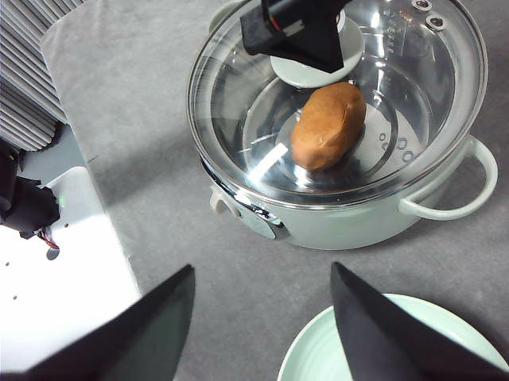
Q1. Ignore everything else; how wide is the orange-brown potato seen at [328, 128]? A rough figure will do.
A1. 2 in

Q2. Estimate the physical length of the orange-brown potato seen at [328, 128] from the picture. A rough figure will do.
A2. 3 in

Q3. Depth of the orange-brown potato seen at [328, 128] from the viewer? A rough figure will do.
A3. 13 in

